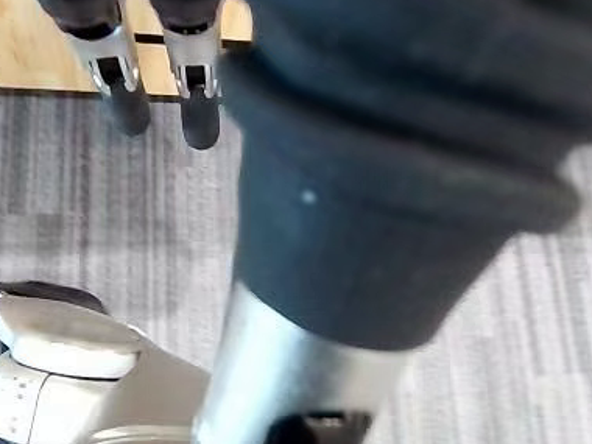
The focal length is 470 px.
Query: Roughly how far is point <39, 410> from point <527, 396> in the actual scene? Answer in m. Answer in a sentence.
Result: The direct distance between point <39, 410> and point <527, 396> works out to 0.687 m.
Query: Please verify whether the lens is less than 0.2 m from point <259, 282>.
Result: Yes
Query: Please tell me the depth of point <88, 211> as seen from the camera. Answer in m. Answer in a sentence.
Result: The estimated depth of point <88, 211> from the camera is 0.593 m.
